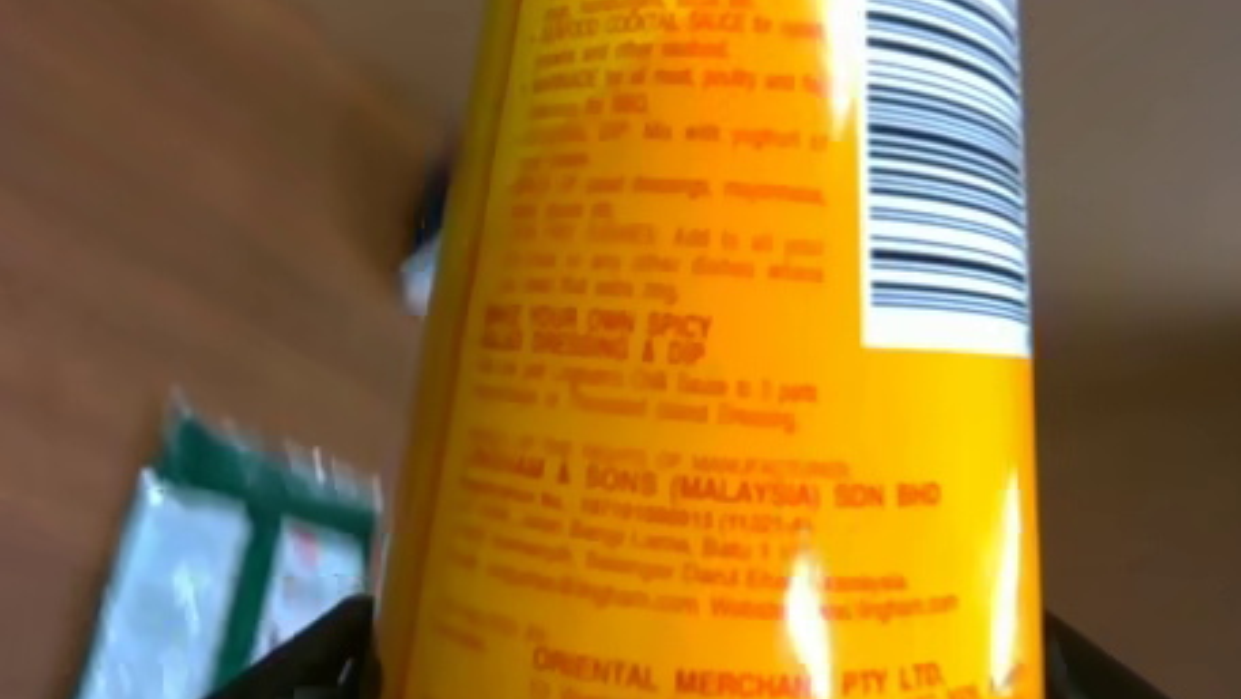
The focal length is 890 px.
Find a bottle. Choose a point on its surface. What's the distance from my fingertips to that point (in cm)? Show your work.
Where the fingertips would meet: pixel (680, 640), depth ~ 9.5 cm
Bottle: pixel (741, 303), depth ~ 6.7 cm
Ahead = object depth - fingertip depth = 6.7 - 9.5 = -2.8 cm
Right of the fingertips ~ 0.5 cm
Down from the fingertips ~ -3.6 cm
Total distance = sqrt(ahead**2 + right**2 + down**2) = sqrt((-2.8)**2 + 0.5**2 + (-3.6)**2) = 4.6 cm
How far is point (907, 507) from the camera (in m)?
0.07
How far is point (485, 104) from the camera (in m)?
0.08
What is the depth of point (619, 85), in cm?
7.1
